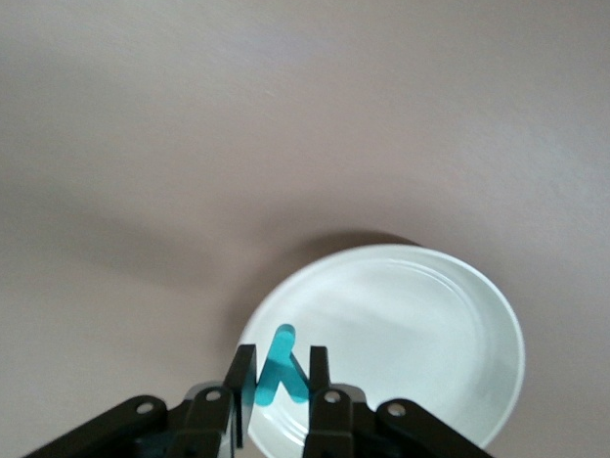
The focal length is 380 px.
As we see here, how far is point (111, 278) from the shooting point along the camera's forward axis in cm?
25.6

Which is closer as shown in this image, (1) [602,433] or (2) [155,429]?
(2) [155,429]

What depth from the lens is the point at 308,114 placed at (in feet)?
0.763

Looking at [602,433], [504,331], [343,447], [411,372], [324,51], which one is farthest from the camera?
[602,433]

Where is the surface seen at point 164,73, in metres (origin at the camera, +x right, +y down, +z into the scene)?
(-0.083, -0.091, 0.223)

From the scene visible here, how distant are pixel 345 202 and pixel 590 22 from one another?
0.182 meters

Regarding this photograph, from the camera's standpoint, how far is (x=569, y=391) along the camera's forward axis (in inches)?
11.70

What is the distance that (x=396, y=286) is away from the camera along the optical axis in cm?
25.9

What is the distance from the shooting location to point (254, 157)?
0.238m

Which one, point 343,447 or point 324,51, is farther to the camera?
point 324,51

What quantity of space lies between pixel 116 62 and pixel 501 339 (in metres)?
0.305

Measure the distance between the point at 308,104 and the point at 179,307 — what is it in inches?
6.38

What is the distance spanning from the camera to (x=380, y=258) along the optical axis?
9.68 inches

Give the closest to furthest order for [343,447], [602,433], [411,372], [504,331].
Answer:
[343,447]
[504,331]
[411,372]
[602,433]

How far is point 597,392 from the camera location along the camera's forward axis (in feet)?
0.980

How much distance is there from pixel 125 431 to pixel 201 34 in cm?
20.4

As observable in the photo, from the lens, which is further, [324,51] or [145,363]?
[145,363]

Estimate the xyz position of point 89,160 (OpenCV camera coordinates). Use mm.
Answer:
(-134, -43, 235)

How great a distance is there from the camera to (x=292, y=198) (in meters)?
0.246

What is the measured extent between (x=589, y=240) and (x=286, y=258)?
0.215m

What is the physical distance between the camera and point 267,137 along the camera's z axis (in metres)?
0.235

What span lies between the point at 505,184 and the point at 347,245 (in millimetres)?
113

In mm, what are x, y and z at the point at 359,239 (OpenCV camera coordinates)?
(37, 7, 256)
